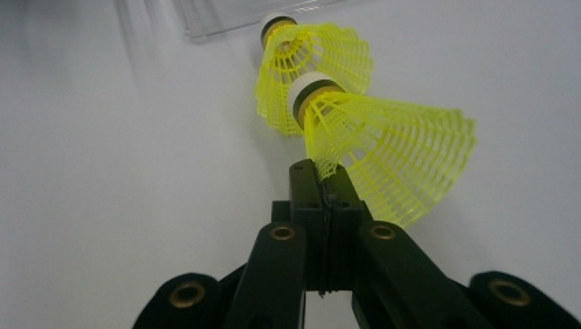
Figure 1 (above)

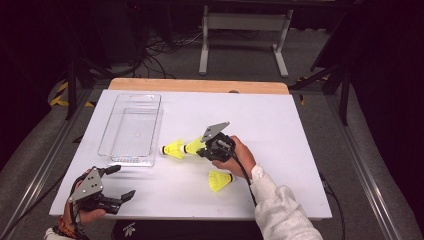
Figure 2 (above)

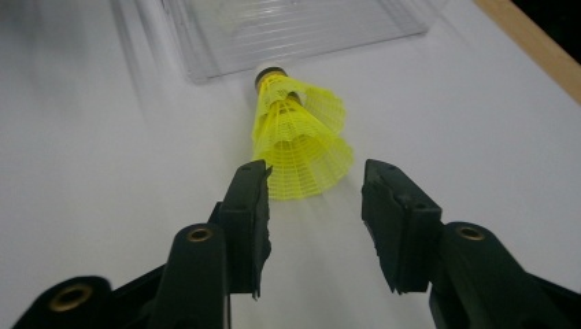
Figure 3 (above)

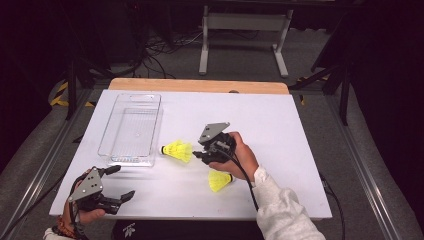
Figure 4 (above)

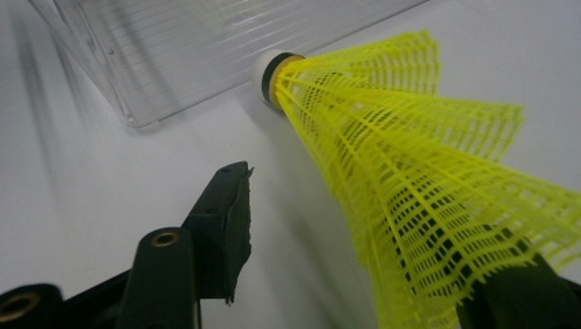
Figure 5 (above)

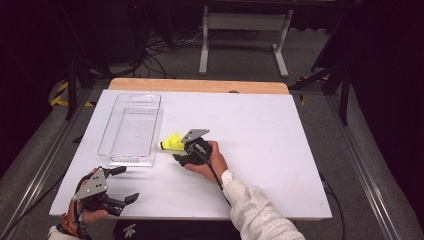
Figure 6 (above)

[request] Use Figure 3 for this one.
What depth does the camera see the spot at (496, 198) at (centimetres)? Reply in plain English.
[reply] 23.2 centimetres, roughly.
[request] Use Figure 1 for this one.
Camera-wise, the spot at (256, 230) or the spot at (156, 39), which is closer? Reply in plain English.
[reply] The spot at (256, 230) sits closer.
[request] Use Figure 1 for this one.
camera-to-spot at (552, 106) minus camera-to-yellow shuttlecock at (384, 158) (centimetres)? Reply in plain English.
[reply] About 3.2 centimetres.
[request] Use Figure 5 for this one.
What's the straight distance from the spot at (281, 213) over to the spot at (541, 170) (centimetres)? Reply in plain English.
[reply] 11.5 centimetres
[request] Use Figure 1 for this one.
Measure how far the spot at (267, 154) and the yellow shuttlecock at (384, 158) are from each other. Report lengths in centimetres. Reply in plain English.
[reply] Roughly 6.5 centimetres in a straight line.
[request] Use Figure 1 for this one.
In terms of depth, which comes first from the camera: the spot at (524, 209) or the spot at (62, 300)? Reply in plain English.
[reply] It's the spot at (62, 300).
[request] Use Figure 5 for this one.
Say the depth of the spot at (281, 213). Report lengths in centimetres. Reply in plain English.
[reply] The spot at (281, 213) sits about 12.3 centimetres away.
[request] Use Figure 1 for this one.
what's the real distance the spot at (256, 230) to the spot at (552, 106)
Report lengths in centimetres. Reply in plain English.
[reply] 20.8 centimetres
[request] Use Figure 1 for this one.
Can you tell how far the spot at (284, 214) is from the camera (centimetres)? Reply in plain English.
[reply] It's about 8.8 centimetres away.
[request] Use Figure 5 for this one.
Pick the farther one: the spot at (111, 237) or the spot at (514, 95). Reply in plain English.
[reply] That would be the spot at (514, 95).
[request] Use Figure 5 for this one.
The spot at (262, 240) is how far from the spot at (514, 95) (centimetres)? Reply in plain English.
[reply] 14.9 centimetres
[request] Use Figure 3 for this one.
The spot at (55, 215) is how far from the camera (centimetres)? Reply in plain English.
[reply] Close to 17.8 centimetres.
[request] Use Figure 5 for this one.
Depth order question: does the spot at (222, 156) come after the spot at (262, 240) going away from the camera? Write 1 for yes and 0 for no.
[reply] 1
